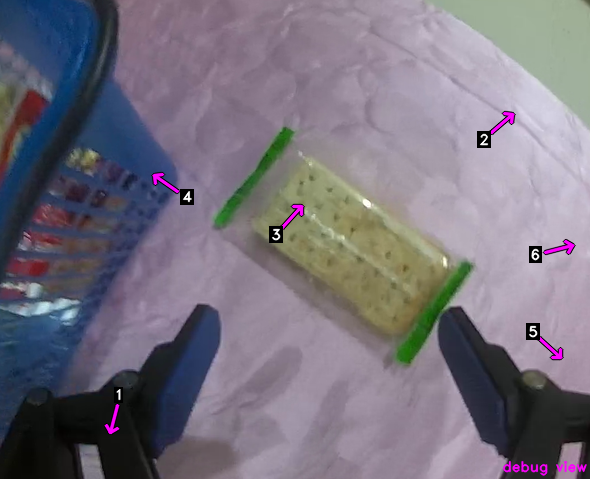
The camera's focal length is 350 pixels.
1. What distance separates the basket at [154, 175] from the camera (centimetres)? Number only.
16.3
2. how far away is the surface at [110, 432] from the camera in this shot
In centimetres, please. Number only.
5.9
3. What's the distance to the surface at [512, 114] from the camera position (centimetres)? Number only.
19.2
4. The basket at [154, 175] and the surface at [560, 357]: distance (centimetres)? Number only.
28.0
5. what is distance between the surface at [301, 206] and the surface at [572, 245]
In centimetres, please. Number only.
19.0
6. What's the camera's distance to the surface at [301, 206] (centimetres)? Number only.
18.2
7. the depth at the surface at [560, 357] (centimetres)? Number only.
17.5
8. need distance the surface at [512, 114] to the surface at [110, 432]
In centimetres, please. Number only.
26.7
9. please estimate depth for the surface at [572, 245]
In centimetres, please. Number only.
18.2
